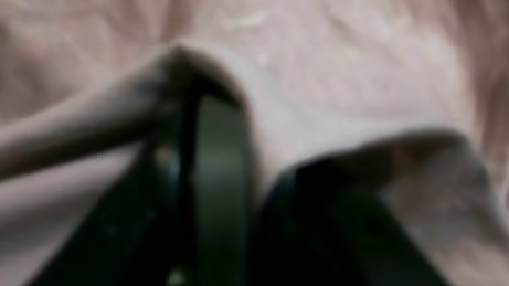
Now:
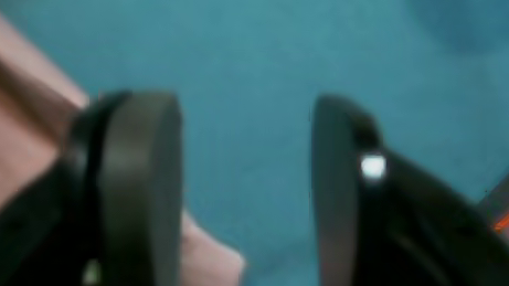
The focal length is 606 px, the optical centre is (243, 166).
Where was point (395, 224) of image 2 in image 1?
on the gripper
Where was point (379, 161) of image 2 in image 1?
moved
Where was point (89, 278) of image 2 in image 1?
on the gripper
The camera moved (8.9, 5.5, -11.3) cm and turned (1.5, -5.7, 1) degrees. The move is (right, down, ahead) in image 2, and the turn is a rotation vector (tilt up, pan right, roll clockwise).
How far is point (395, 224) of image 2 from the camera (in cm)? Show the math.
Same point in image 1: it moves with the camera, so can't triangulate
Depth by eye: about 8.8 cm
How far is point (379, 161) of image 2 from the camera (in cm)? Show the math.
Same point in image 1: it moved, so can't triangulate
Depth by eye: about 8.8 cm
